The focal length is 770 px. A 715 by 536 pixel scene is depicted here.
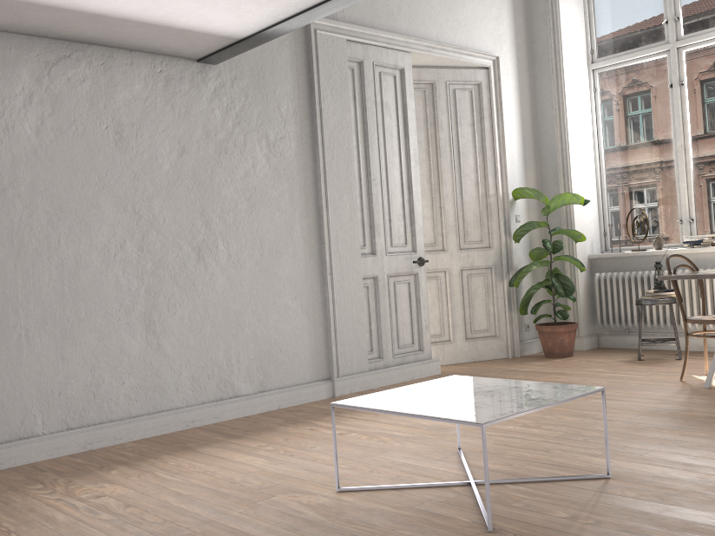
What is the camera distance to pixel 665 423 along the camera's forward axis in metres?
4.32

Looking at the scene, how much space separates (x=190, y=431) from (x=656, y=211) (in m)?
5.05

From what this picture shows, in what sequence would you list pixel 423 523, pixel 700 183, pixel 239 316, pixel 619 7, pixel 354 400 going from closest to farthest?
pixel 423 523
pixel 354 400
pixel 239 316
pixel 700 183
pixel 619 7

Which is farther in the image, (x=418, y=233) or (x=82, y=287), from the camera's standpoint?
(x=418, y=233)

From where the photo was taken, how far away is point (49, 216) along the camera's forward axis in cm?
449

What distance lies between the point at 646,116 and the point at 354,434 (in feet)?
15.9

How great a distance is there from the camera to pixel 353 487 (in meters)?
3.41

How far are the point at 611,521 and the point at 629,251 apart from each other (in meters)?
5.11

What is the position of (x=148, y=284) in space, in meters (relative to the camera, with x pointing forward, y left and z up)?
(4.91, 1.34, -0.10)

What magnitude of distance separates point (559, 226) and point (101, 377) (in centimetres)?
488

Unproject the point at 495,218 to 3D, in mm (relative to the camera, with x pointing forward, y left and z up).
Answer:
(7430, -1324, 481)

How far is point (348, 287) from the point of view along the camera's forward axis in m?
6.07

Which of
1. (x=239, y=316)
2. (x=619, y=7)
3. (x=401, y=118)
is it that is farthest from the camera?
(x=619, y=7)

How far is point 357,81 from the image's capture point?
20.6 feet

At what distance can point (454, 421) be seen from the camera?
9.50ft

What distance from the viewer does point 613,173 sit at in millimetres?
7874

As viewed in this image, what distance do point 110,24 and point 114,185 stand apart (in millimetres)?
973

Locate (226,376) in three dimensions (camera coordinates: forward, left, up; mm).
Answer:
(5270, 901, -746)

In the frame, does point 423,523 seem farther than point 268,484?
No

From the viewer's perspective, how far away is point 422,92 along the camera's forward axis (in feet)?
23.7

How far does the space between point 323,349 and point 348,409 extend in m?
0.68

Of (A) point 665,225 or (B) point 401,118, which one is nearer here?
(B) point 401,118

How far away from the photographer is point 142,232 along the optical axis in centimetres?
489
